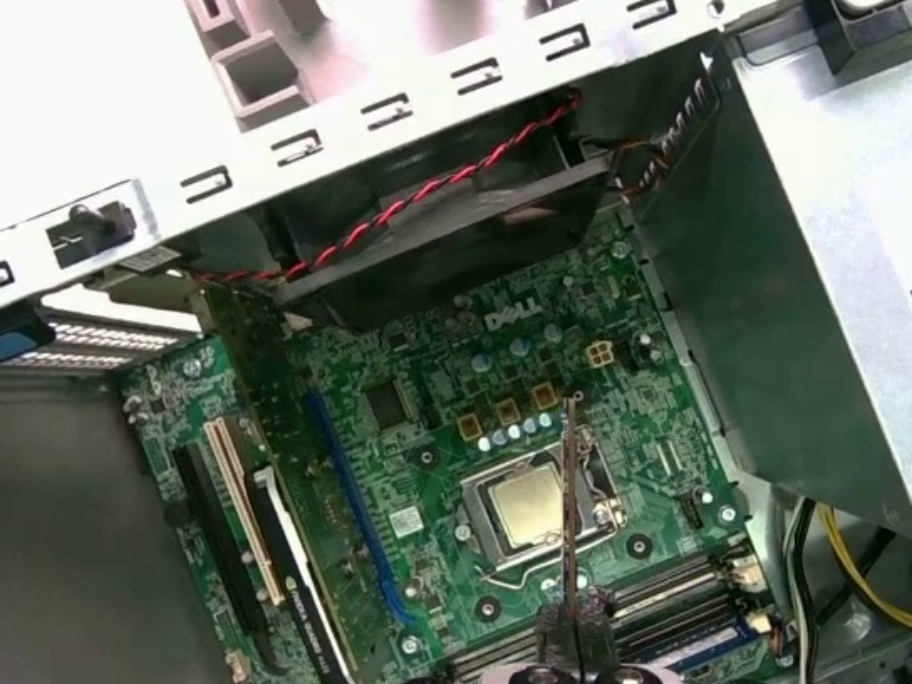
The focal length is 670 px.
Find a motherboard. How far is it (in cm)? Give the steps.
Position in the image: (362, 485)
Opposite edges: (181, 537), (712, 439)
Span in the image = √((712 - 181)² + (537 - 439)²) = 540 px
Physical span ≈ 24.8 cm
Depth = focal length · physical span / span in the image = 670 · 24.8 / 540 = 30.8 cm
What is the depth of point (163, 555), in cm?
29.1
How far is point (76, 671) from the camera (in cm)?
22.3
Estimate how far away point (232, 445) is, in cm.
28.9
